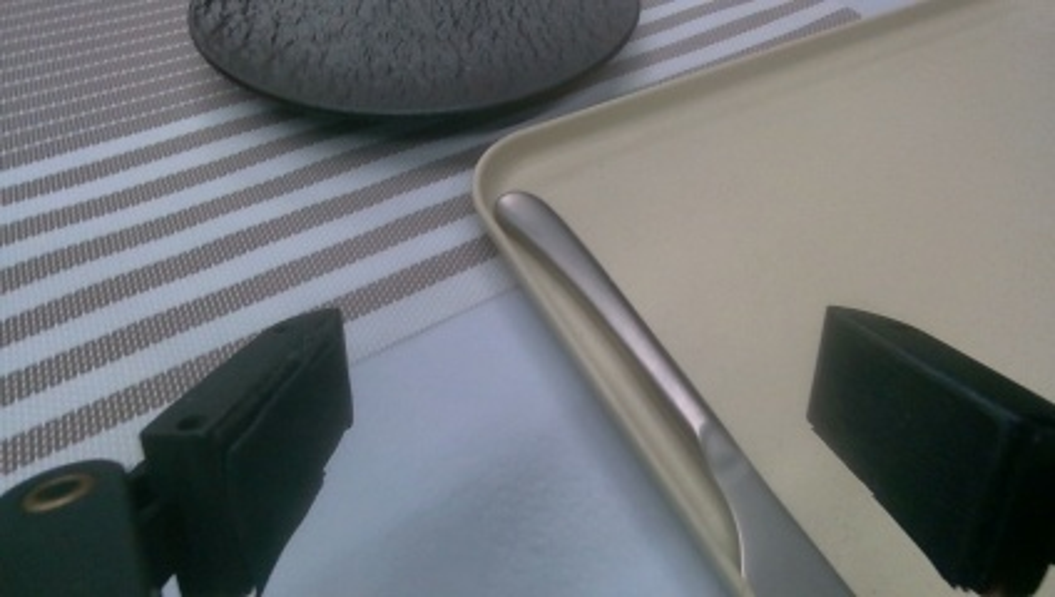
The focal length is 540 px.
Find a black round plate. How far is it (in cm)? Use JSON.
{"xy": [354, 55], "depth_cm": 24.1}
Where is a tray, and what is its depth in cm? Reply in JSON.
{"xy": [824, 175], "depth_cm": 21.9}
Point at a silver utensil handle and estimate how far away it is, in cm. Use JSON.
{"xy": [785, 568], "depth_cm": 13.3}
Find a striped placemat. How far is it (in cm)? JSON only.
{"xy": [215, 212], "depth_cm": 19.7}
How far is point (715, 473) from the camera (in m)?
0.147
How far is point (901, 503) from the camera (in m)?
0.076
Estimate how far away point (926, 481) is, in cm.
7.2
